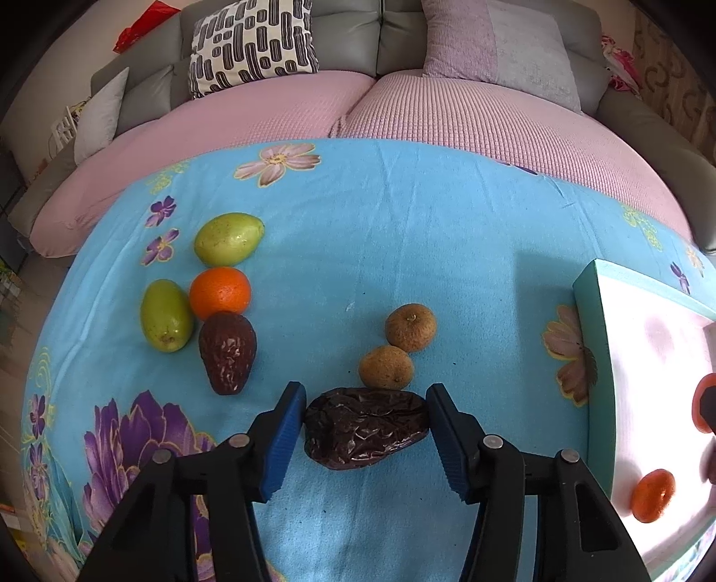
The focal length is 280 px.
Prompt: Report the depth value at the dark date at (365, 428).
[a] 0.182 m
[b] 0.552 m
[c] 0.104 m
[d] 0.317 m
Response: [c] 0.104 m

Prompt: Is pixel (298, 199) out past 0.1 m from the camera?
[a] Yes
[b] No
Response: [a] Yes

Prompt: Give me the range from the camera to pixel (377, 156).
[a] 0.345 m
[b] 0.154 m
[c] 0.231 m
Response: [c] 0.231 m

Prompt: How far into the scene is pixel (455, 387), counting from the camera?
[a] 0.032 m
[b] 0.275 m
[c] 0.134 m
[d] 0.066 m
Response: [c] 0.134 m

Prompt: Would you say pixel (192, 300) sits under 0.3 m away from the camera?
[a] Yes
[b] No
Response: [a] Yes

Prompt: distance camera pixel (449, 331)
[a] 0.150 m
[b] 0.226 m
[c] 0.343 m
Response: [a] 0.150 m

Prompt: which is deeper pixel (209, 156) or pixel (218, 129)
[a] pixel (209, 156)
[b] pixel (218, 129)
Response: [b] pixel (218, 129)

